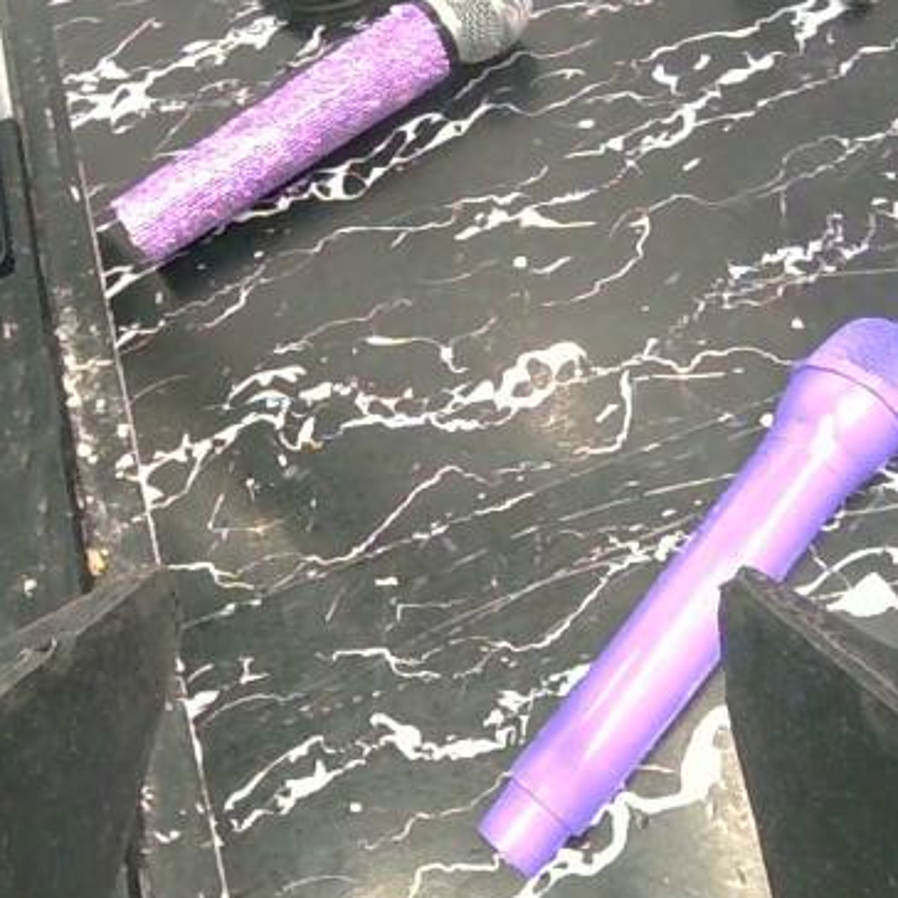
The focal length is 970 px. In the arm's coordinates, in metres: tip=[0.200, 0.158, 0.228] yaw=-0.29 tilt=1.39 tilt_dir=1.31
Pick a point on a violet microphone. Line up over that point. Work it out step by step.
Violet microphone: pixel (859, 393)
Spot straight below the gripper: (551, 814)
Offset right in the picture ≈ 0.115 m
Offset up in the picture ≈ 0.131 m
Picture right, in the arm's axes = (cos(yaw), sin(yaw)) = (cos(-0.29), sin(-0.29)) = (0.958, -0.286)
Picture up, in the arm's axes = (-sin(yaw), cos(yaw)) = (0.286, 0.958)
Move = offset right · picture right + offset up · picture up = 0.115 · (0.958, -0.286) + 0.131 · (0.286, 0.958) = (0.148, 0.093) m
New position = tip + move = (0.200, 0.158) + (0.148, 0.093) = (0.348, 0.251) m
Length of the move = √(0.148² + 0.093²) = 0.175 m
Lined up before the move (within 0.02 m)? 0.175 ≥ 0.02, so no
